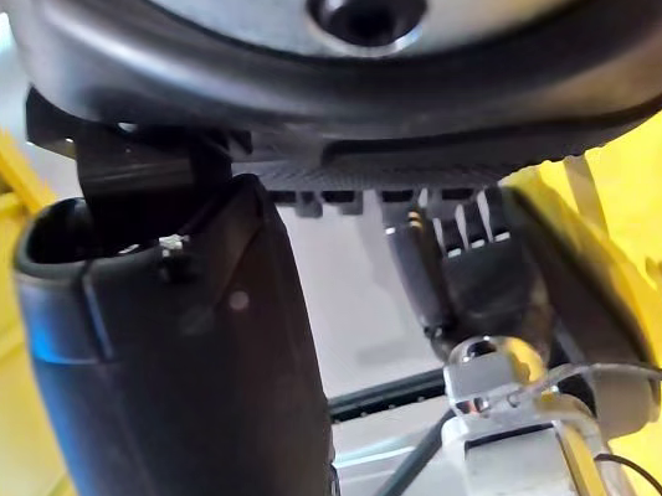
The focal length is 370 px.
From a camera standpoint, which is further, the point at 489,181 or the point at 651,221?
the point at 651,221

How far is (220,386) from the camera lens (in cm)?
6.4

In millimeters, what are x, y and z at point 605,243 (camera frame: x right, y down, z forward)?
(192, -3, 264)

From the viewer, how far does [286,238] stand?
82 millimetres

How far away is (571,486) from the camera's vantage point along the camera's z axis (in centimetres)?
20.4

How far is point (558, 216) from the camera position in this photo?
12.69 inches

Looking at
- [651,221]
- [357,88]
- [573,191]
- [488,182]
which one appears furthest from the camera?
[573,191]

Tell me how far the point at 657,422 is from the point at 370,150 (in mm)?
329

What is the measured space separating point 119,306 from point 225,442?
0.098 ft

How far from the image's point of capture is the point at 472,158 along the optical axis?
6.3cm

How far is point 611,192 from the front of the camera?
236mm

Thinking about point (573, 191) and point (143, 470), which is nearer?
point (143, 470)

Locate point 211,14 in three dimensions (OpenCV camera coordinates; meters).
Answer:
(-0.014, -0.028, 0.044)

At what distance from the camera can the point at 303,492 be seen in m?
0.081

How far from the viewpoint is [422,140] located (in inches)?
2.43

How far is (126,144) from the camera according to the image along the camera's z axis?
0.061m

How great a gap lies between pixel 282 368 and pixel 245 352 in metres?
0.012

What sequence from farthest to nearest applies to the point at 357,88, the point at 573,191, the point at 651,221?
the point at 573,191, the point at 651,221, the point at 357,88

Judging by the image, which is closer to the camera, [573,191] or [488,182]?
[488,182]

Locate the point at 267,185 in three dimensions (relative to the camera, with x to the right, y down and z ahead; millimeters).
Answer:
(-13, -13, 80)

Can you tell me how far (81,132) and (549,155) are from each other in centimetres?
7.7

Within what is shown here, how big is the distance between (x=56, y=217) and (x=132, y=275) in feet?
0.062

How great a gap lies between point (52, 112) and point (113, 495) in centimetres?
6.6
